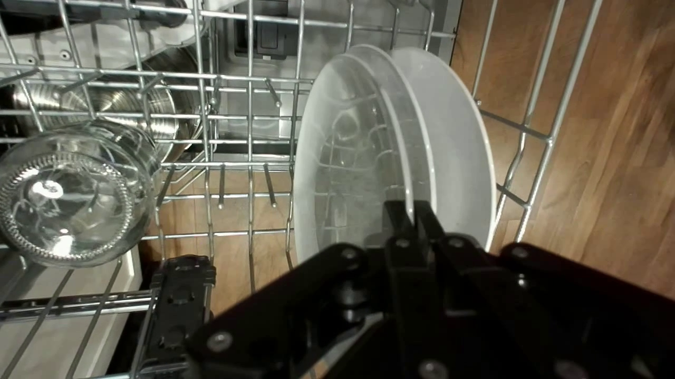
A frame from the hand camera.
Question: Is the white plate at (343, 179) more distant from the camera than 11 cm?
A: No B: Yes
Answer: B

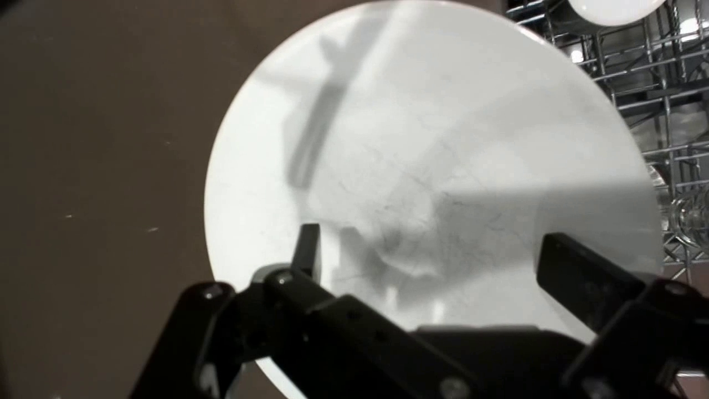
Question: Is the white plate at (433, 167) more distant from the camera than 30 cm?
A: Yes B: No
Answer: B

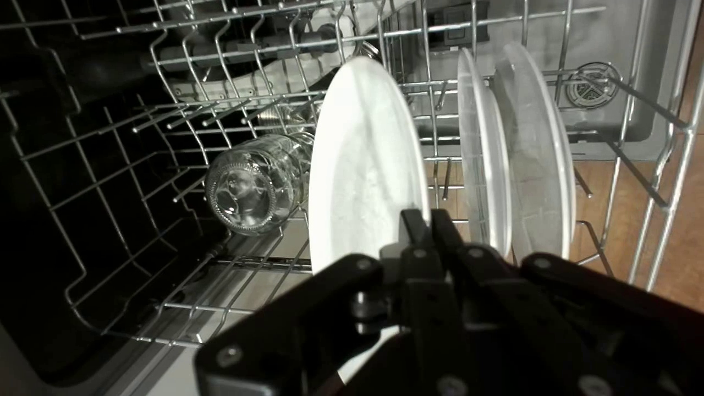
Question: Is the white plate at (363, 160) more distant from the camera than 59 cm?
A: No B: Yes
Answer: A

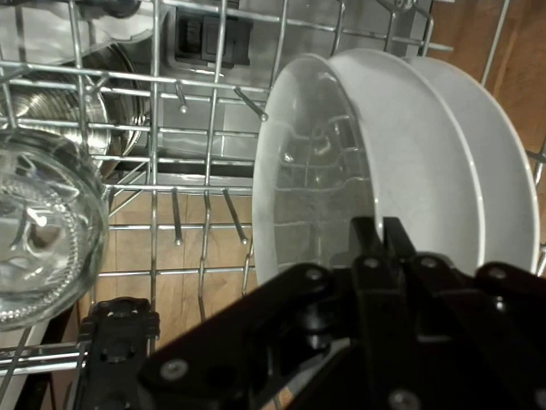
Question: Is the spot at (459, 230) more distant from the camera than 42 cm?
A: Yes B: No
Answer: B

